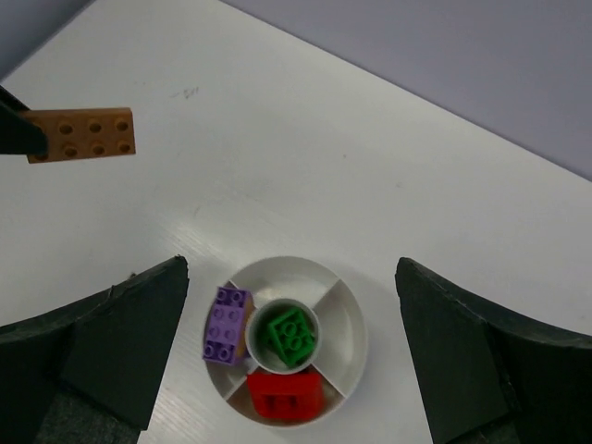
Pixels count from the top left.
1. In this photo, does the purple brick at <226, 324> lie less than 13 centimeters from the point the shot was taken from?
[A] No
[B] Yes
[A] No
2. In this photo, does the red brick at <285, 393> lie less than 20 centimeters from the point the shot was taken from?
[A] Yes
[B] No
[B] No
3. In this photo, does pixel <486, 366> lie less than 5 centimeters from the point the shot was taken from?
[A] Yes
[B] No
[B] No
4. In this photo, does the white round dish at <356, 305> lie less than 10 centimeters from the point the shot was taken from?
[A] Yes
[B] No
[B] No
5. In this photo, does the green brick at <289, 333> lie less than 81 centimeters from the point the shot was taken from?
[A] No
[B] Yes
[B] Yes
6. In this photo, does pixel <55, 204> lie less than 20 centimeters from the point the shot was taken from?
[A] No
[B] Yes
[A] No
